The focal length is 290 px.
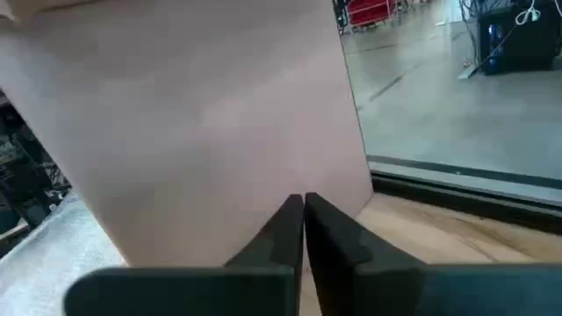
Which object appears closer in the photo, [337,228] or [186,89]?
[337,228]

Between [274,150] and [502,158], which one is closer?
[274,150]

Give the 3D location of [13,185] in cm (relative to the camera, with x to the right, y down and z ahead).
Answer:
(-54.2, 5.4, 57.3)

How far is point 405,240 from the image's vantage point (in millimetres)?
282

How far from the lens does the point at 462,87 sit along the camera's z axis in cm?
228.6

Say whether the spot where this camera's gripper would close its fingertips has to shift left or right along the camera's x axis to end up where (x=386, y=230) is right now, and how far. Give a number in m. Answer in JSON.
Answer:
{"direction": "right", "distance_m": 0.102}

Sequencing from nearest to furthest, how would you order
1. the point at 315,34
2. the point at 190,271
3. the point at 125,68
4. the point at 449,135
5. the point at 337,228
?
the point at 190,271, the point at 337,228, the point at 125,68, the point at 315,34, the point at 449,135

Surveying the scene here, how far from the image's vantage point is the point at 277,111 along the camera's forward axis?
0.23 metres

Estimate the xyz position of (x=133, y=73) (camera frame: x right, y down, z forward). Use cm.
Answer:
(-8.5, -5.0, 16.3)

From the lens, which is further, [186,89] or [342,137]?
[342,137]

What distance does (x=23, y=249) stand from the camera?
54.3cm

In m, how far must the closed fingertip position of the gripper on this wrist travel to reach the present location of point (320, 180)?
0.17

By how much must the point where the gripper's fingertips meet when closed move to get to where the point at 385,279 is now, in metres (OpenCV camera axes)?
(0.006, 0.001, -0.064)

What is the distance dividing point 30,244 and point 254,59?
63.1 cm

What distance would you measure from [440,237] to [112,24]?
312mm

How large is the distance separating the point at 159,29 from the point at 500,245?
31.6cm

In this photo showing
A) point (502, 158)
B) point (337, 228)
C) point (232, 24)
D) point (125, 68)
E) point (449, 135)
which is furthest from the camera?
point (449, 135)

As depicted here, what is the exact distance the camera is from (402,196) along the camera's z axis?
1.133 ft

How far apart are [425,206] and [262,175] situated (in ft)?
0.66

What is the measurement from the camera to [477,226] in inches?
10.66

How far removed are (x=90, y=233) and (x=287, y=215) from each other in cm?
56.9

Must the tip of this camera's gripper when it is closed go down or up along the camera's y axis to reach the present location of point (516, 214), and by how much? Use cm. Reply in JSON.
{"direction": "down", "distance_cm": 3.5}

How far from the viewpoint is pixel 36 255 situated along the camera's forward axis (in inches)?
19.84

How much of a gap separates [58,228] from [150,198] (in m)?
0.57

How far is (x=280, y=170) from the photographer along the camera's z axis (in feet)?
0.79

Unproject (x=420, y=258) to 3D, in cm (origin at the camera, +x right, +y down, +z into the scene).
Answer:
(12.9, 9.2, 26.2)

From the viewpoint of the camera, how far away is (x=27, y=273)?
1.509 feet
